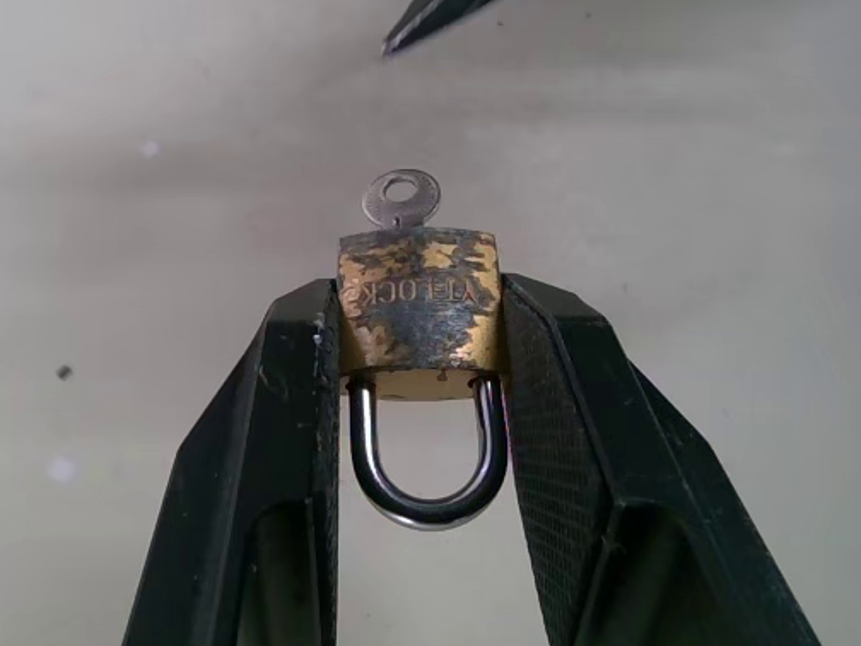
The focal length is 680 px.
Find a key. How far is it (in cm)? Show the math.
Location: (400, 197)
Edges: (363, 199), (439, 199)
Size in the image = 439 - 363 = 76 px
Physical size ≈ 1.2 cm
Depth = focal length · physical size / size in the image = 680 · 1.2 / 76 = 10.7 cm
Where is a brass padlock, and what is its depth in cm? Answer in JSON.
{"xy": [421, 311], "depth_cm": 9.0}
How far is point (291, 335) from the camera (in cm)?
7.7
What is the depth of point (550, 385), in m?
0.072
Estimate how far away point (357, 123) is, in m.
0.199
